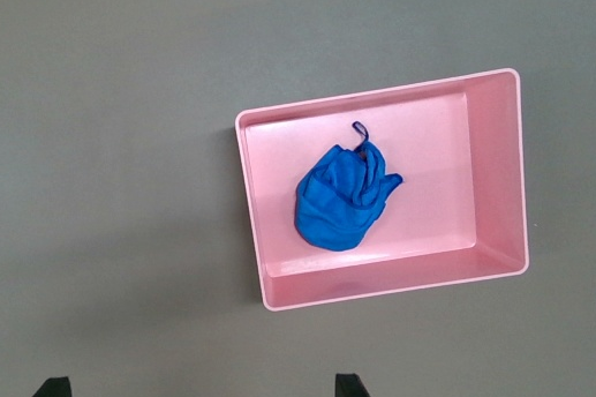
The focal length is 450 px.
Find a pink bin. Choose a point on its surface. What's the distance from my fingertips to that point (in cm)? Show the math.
Where the fingertips would meet: pixel (203, 383), depth ≈ 16.4 cm
Pink bin: pixel (450, 227), depth ≈ 62.5 cm
Ahead = object depth - fingertip depth = 62.5 - 16.4 = 46.1 cm
Right of the fingertips ≈ 31.6 cm
Down from the fingertips ≈ -5.0 cm
Distance = sqrt(ahead^2 + right^2 + down^2) = sqrt(46.1^2 + 31.6^2 + (-5.0)^2) = 56.1 cm
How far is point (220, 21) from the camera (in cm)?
58.4
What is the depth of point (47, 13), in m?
0.59
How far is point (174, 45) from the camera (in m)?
0.59
